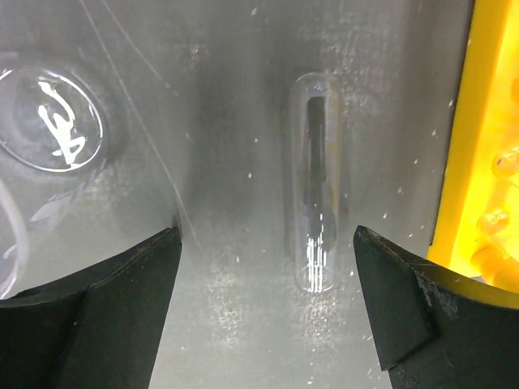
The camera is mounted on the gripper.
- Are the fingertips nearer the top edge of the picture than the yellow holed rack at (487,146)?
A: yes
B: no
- B: no
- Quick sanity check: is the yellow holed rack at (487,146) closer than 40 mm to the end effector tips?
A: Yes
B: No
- B: No
